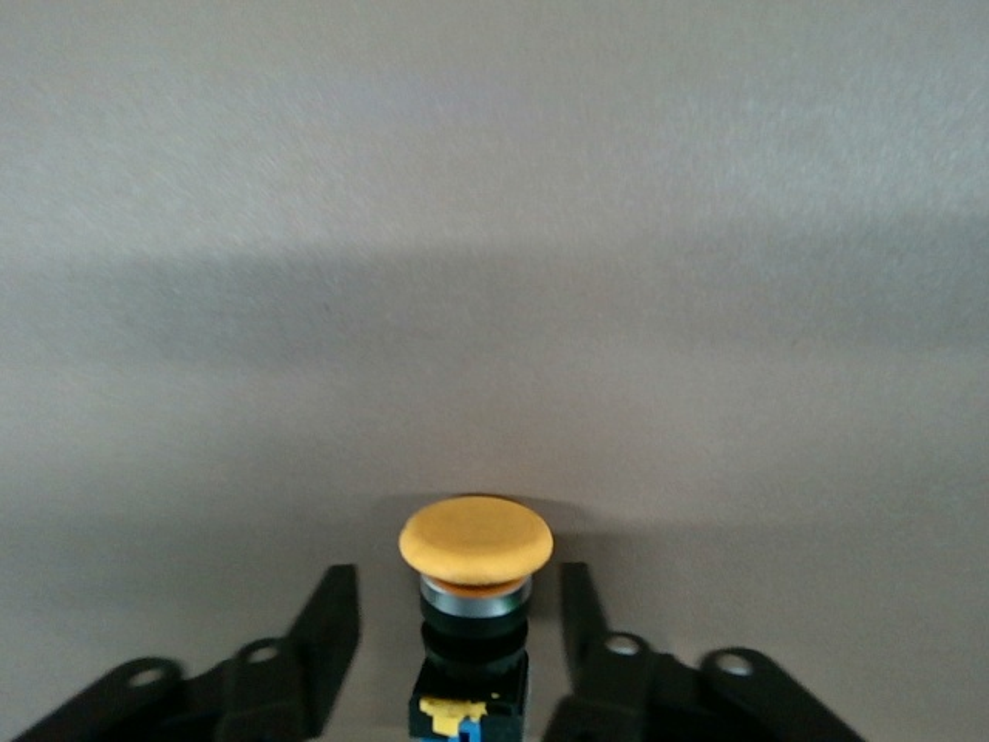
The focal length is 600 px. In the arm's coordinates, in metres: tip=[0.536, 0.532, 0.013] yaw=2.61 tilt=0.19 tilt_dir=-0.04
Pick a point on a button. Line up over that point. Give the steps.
Button: pixel (476, 541)
Where the gripper would land: (458, 591)
Gap right in the image ≈ 0.010 m
Gap up in the image ≈ 0.024 m
Image right, in the arm's axes = (cos(yaw), sin(yaw)) = (cos(2.61), sin(2.61)) = (-0.862, 0.507)
Image up, in the arm's axes = (-sin(yaw), cos(yaw)) = (-0.507, -0.862)
Move = gap right × image right + gap up × image up = 0.010 × (-0.862, 0.507) + 0.024 × (-0.507, -0.862) = (-0.021, -0.016) m
Target = tip + move = (0.536, 0.532) + (-0.021, -0.016) = (0.515, 0.516) m
Length of the move = √((-0.021)² + (-0.016)²) = 0.026 m
Lined up before the move (within 0.02 m)? 0.026 ≥ 0.02, so no
